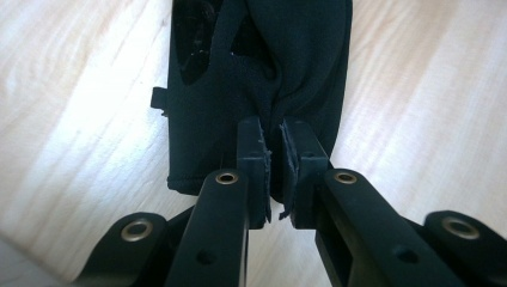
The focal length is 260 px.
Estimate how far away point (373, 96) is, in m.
0.157
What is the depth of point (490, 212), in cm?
14.7
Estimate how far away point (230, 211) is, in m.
0.060
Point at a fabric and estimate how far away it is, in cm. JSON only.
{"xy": [260, 56], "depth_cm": 9.8}
